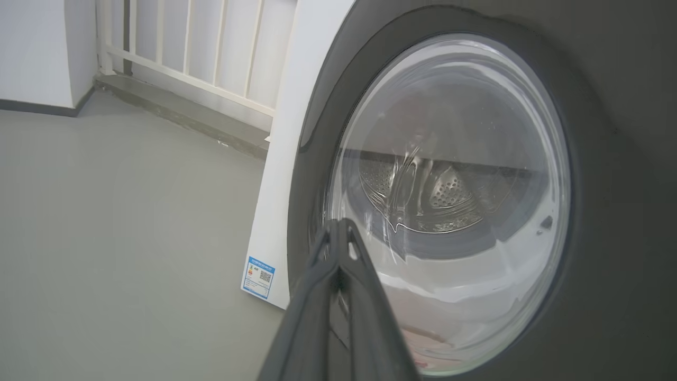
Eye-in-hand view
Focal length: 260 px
Input: How wide does the hand have to open to take the blue sticker?
Output: About 6.9 cm across.
